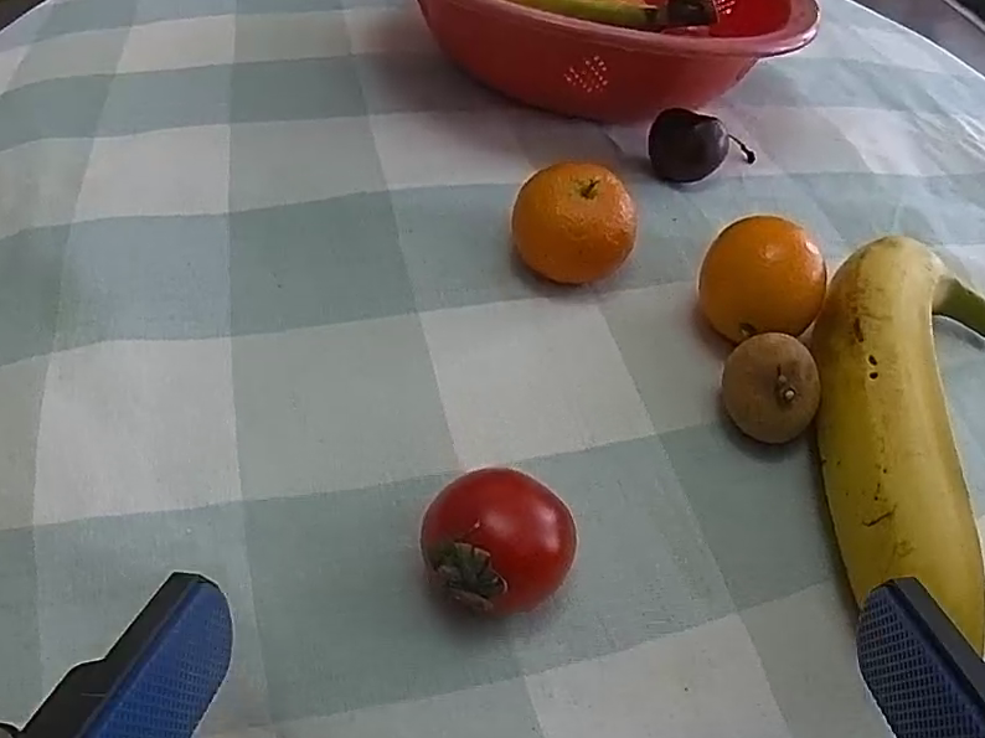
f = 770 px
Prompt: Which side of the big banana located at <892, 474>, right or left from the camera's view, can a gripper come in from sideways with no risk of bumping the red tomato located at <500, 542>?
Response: right

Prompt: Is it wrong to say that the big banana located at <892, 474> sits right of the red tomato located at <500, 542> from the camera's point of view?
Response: no

